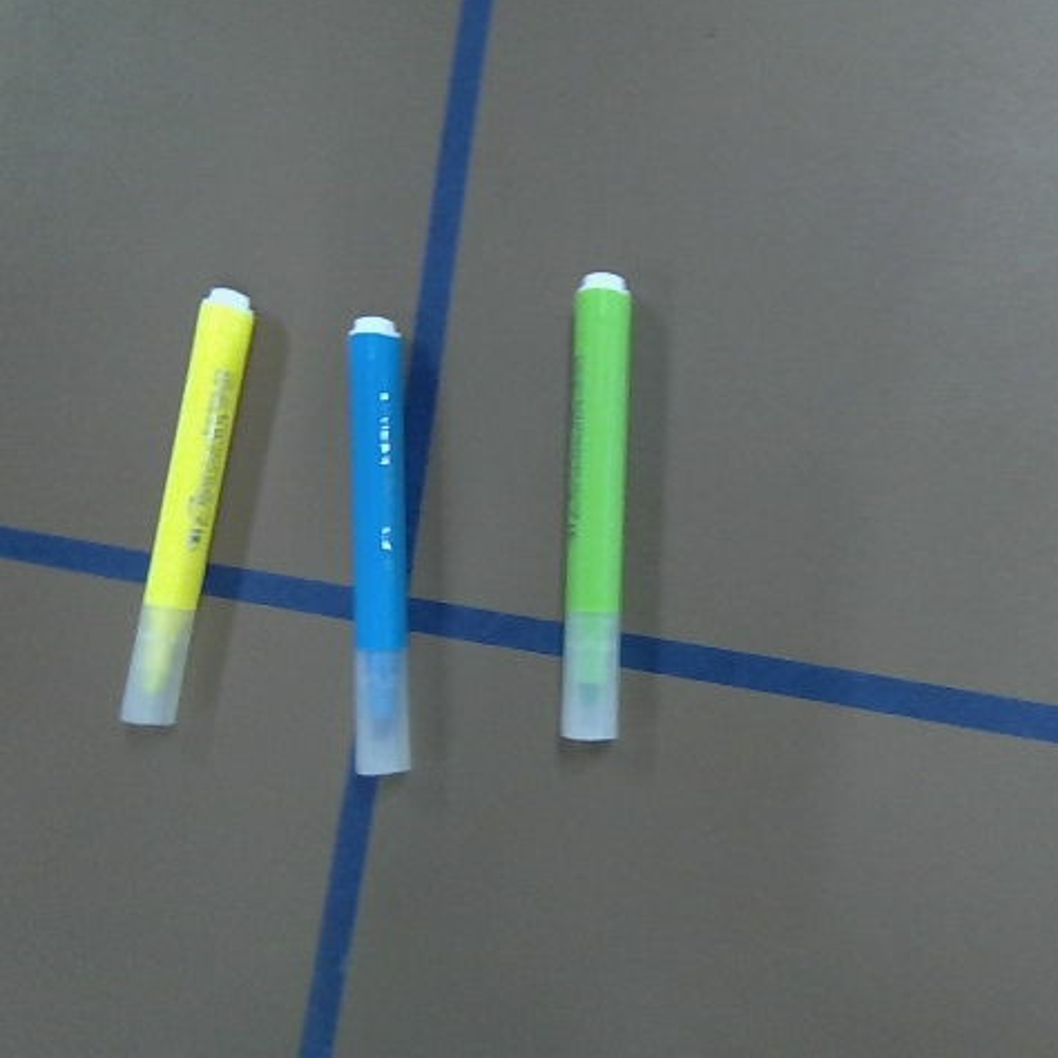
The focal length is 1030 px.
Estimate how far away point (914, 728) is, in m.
0.27
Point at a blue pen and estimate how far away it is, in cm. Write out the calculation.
Position in the image: (378, 367)
Edge pixels: (376, 317), (383, 773)
Span in the image = sqrt((383 - 376)**2 + (773 - 317)**2) = 456 px
True span ~ 12.8 cm
Distance = focal length * true span / span in the image = 1030 * 12.8 / 456 = 28.9 cm
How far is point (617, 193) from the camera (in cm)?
29.1
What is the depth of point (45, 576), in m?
0.31
